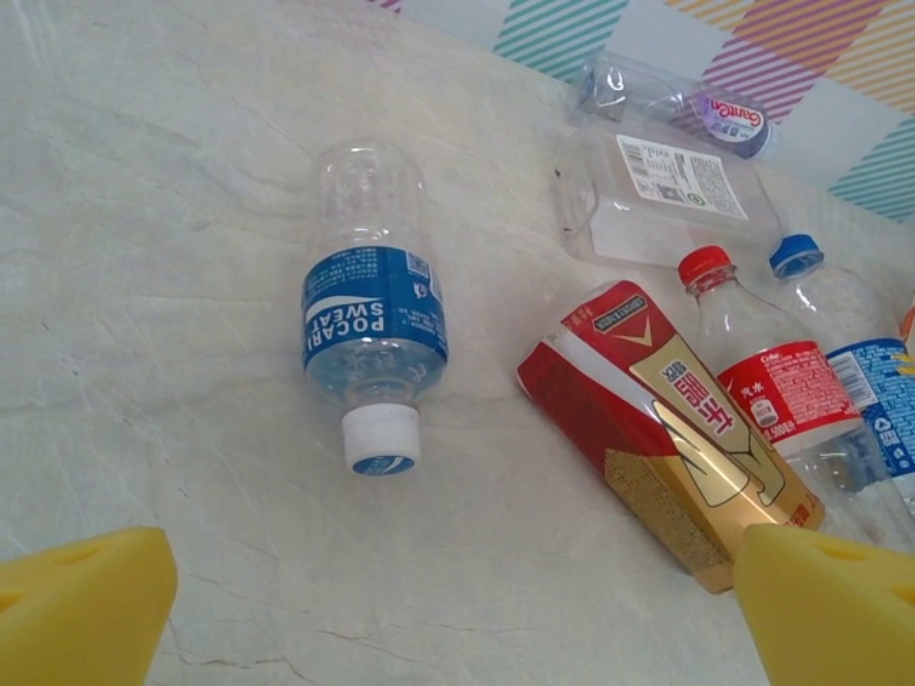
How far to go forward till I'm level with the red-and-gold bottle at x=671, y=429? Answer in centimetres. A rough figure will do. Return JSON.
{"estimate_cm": 13}
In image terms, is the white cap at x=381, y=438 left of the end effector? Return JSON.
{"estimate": true}
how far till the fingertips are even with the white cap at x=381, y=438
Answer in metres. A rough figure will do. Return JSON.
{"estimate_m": 0.11}
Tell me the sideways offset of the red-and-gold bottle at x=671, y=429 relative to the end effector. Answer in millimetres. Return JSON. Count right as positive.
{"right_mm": 94}
